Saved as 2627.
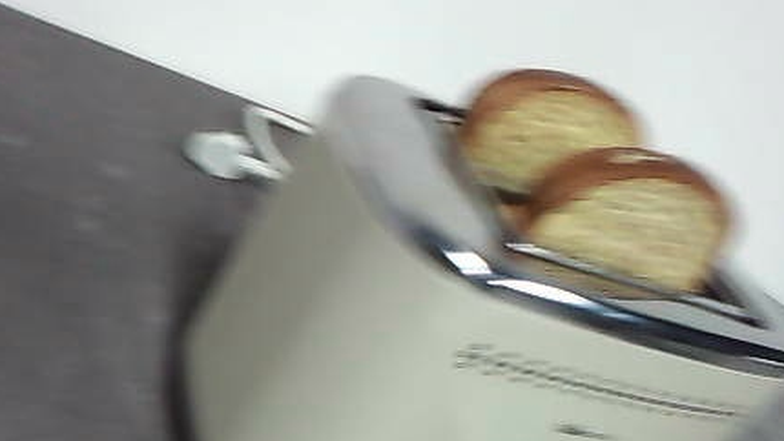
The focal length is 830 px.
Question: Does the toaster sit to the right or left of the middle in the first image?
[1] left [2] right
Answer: 2

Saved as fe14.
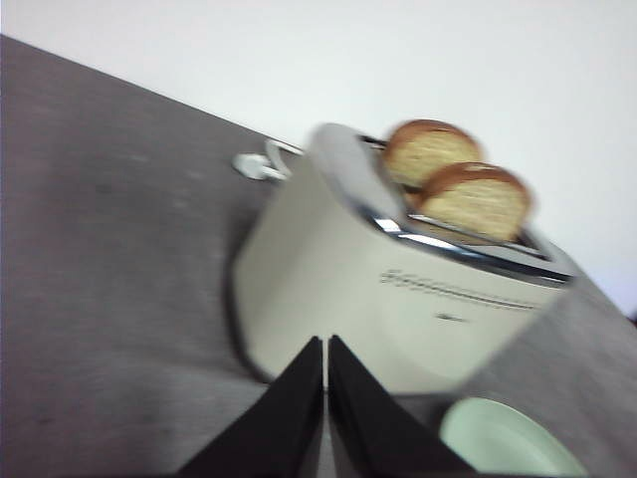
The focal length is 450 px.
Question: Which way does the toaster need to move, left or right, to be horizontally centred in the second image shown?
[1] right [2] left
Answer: 2

